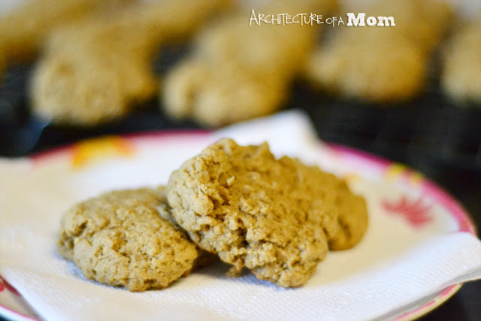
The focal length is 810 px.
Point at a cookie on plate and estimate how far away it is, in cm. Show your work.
Position in the image: (255, 210)
Edges: (175, 171), (327, 249)
Size in pixels = √((327 - 175)² + (249 - 171)²) = 171 px
Actual size ≈ 6.3 cm
Distance from the camera = focal length × actual size / size in pixels = 810 × 6.3 / 171 = 29.8 cm
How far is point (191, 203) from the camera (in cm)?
29.1
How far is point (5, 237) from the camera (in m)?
0.318
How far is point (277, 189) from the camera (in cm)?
30.9
